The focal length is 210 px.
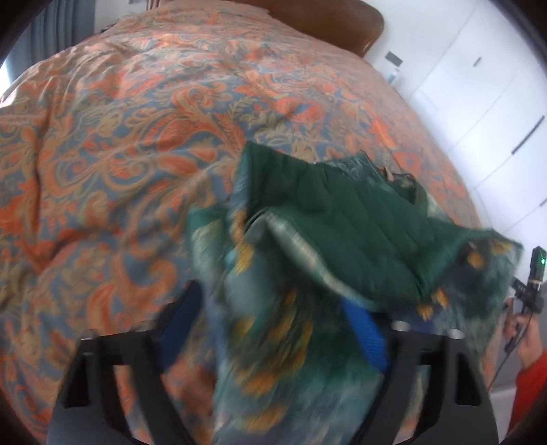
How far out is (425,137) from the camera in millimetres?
564

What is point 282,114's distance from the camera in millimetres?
298

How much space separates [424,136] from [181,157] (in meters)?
0.785

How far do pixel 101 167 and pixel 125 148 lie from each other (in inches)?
1.41

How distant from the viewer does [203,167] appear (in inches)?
8.00

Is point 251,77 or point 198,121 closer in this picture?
point 198,121

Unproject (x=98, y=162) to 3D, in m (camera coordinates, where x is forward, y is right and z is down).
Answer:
(0.161, -0.188, -0.069)

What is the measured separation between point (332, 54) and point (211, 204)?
1158 millimetres

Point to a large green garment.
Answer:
(342, 219)

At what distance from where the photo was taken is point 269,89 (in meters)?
0.323

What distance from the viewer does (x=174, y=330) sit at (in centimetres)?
7.3

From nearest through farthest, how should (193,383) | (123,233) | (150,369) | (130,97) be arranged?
(150,369), (193,383), (123,233), (130,97)

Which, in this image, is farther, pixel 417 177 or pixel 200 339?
pixel 417 177

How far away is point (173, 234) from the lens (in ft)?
0.544

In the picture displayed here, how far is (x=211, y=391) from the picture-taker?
11.9cm

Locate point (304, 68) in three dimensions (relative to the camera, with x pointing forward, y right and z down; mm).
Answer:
(504, 101, -481)

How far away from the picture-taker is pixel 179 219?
6.79 inches

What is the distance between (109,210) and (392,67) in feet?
7.255
